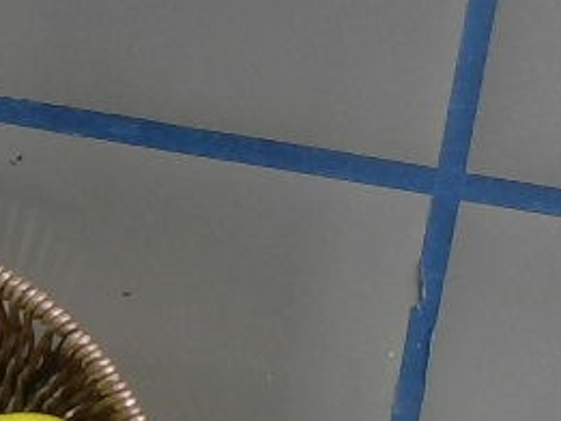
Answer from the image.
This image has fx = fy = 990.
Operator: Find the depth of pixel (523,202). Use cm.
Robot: about 35 cm
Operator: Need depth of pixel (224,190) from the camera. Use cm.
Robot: about 36 cm
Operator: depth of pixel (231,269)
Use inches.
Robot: about 14 in
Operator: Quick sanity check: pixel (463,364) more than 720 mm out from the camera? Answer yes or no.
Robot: no
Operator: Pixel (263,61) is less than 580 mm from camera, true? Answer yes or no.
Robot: yes
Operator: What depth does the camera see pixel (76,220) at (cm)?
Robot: about 37 cm
